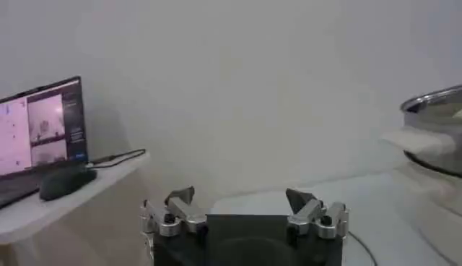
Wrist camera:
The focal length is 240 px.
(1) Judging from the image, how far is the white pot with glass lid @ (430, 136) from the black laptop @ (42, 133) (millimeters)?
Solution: 871 millimetres
